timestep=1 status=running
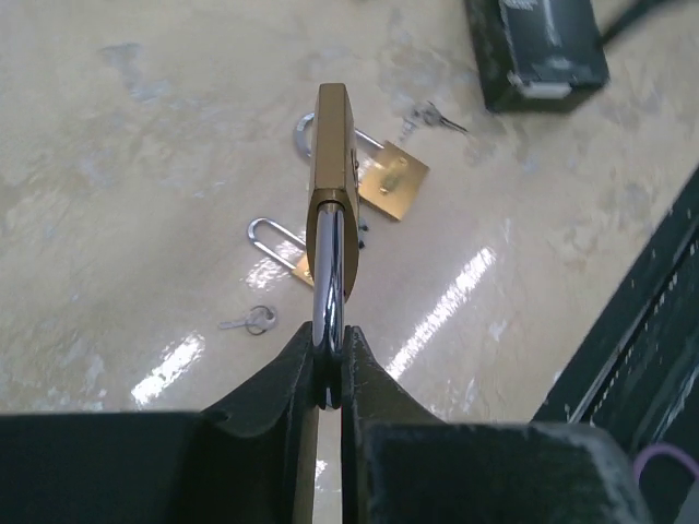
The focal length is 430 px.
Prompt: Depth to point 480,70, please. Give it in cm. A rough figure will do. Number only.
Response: 40

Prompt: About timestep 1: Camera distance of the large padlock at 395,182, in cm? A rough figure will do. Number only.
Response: 35

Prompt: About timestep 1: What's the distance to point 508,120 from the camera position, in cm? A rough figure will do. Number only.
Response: 41

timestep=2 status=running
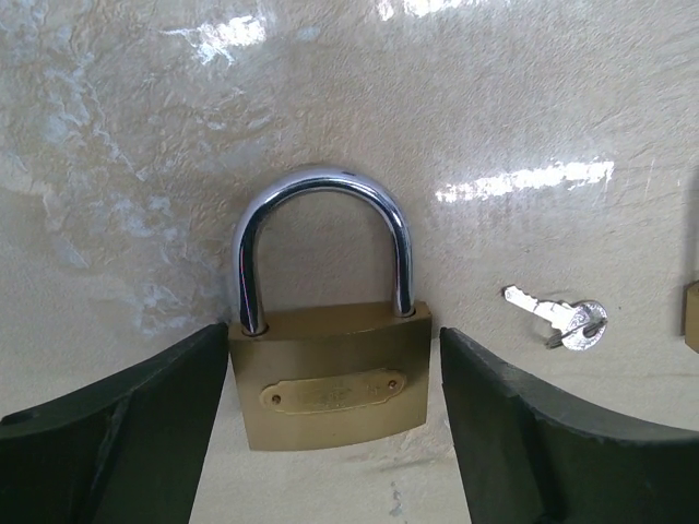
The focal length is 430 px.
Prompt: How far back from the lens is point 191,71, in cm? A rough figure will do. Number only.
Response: 11

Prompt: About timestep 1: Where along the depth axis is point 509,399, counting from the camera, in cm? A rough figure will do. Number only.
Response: 36

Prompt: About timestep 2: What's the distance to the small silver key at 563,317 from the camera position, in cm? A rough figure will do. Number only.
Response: 16

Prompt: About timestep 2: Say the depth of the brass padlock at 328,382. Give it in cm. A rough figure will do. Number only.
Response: 14

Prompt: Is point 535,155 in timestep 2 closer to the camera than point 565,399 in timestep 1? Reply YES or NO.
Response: YES

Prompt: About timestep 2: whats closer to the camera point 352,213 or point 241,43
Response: point 241,43

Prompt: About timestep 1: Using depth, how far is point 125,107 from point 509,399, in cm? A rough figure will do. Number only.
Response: 39

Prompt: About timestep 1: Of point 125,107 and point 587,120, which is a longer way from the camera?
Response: point 587,120

